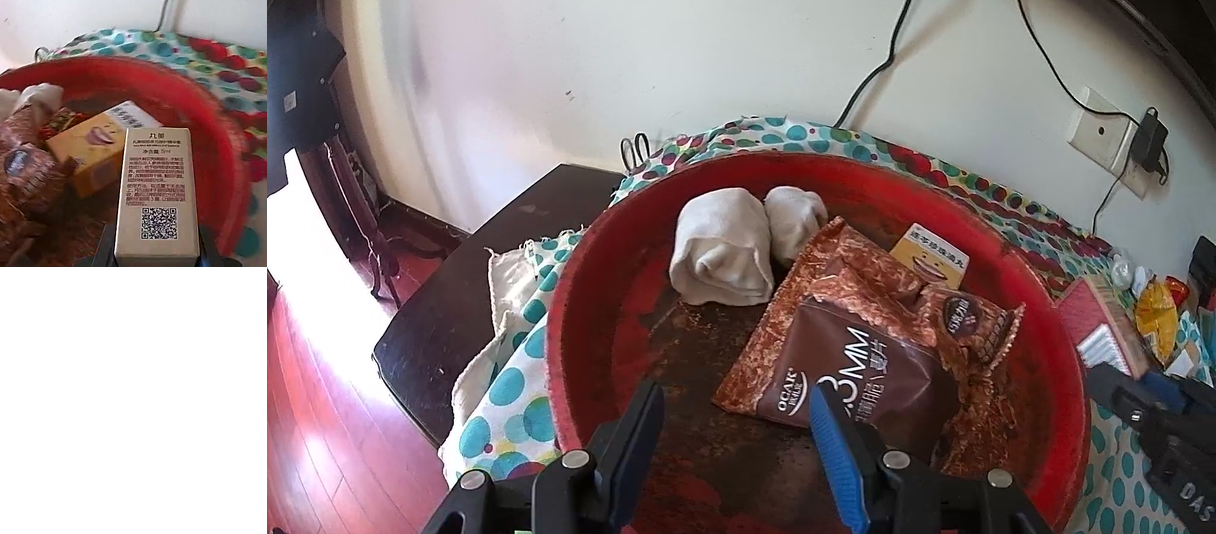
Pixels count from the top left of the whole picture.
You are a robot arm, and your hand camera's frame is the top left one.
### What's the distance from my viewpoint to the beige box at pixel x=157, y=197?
Somewhere near 10.9 cm.

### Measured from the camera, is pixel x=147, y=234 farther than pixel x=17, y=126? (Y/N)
N

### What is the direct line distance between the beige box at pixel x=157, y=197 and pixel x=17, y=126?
Looks like 14.1 cm.

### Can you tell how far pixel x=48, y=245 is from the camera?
It's roughly 20.0 cm from the lens.

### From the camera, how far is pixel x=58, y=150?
I'd estimate 23.2 cm.

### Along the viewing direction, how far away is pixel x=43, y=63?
Looks like 34.2 cm.

